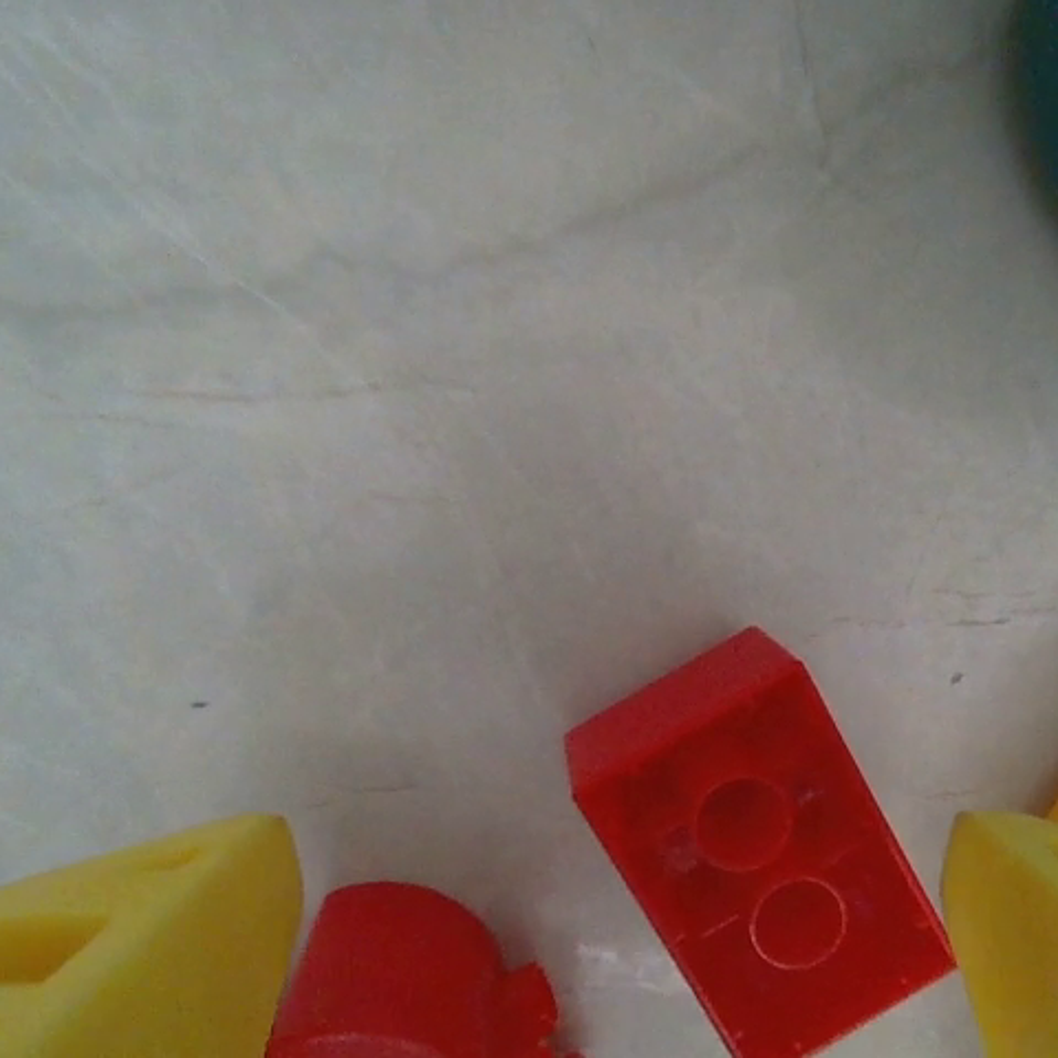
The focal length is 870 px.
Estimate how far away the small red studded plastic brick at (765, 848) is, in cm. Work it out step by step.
Real size: about 3.1 cm
Edge pixels: (650, 915), (867, 790)
Size in the image = sqrt((867 - 650)^2 + (915 - 790)^2) = 250 px
Distance = focal length * real size / size in the image = 870 * 3.1 / 250 = 10.8 cm
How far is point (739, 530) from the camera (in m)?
0.124
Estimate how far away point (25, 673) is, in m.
0.115
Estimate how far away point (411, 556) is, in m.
0.119
